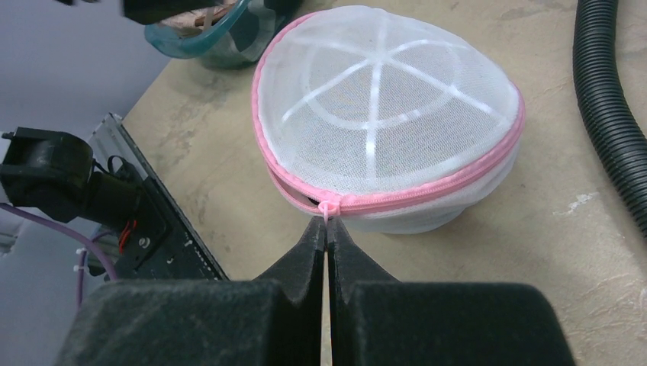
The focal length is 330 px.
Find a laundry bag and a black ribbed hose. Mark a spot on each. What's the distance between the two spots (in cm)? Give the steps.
Laundry bag: at (387, 108), depth ≈ 16.6 cm
Black ribbed hose: at (616, 136), depth ≈ 20.6 cm
Offset across the image ≈ 15.2 cm
Depth offset = 20.6 - 16.6 = 4.0 cm
Distance = √(offset across the image² + depth offset²) = √(15.2² + 4.0²) = 15.7 cm
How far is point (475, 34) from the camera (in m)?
0.315
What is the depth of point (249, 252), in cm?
34.4
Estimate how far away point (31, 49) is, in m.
0.528
